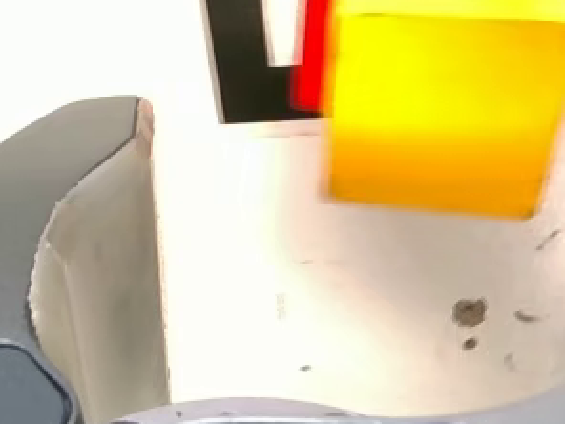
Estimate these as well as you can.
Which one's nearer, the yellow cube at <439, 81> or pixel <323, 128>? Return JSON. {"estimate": "yellow cube at <439, 81>"}
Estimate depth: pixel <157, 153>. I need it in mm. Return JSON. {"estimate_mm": 246}
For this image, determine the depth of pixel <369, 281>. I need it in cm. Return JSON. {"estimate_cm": 27}
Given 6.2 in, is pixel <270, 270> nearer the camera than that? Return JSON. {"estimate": false}
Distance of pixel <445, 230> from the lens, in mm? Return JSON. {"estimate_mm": 252}
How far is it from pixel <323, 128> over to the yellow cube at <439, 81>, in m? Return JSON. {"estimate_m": 0.10}
